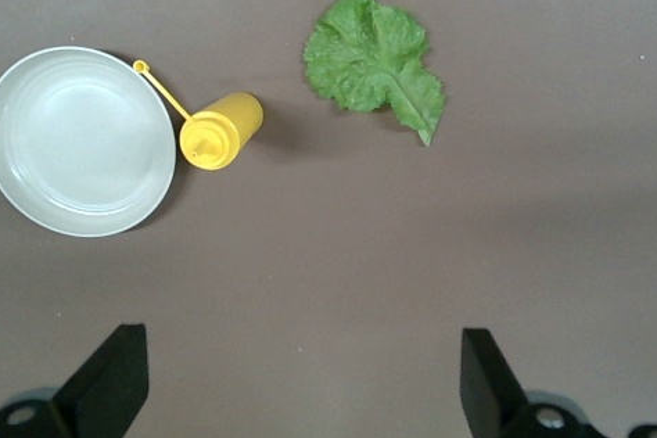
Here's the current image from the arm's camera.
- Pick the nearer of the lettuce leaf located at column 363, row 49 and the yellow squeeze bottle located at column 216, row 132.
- the yellow squeeze bottle
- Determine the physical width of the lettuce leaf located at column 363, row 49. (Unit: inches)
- roughly 5.5 in
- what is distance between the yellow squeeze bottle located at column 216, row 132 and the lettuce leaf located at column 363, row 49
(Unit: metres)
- roughly 0.191 m
